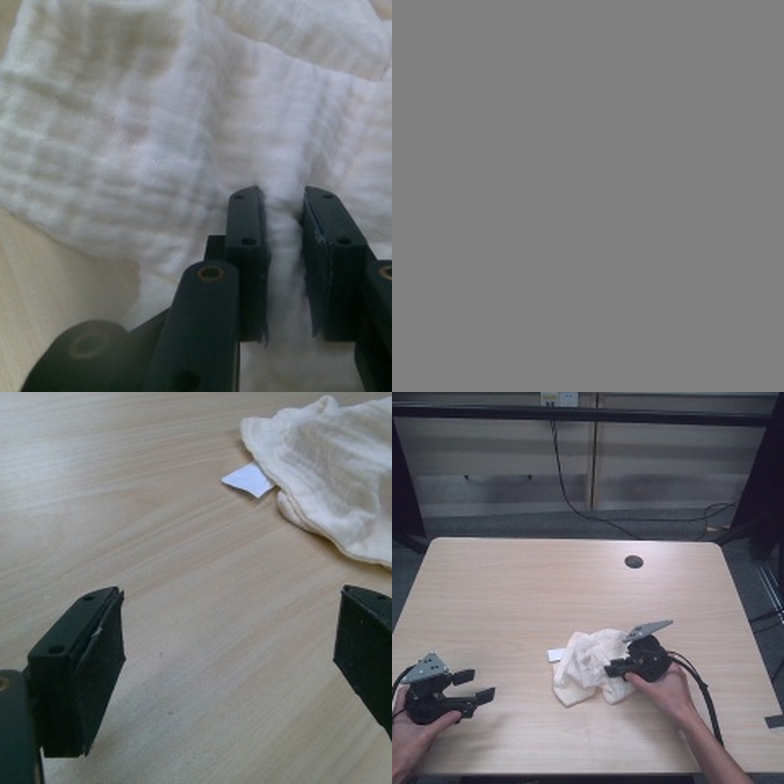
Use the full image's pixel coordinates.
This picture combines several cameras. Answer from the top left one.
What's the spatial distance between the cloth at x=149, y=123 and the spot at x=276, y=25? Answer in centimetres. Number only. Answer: 6.6
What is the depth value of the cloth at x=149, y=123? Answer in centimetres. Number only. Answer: 12.6
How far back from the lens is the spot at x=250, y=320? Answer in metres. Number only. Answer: 0.074
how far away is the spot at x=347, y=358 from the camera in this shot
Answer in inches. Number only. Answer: 3.0
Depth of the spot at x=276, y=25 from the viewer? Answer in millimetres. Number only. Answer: 138
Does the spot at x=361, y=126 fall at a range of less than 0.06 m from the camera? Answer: no
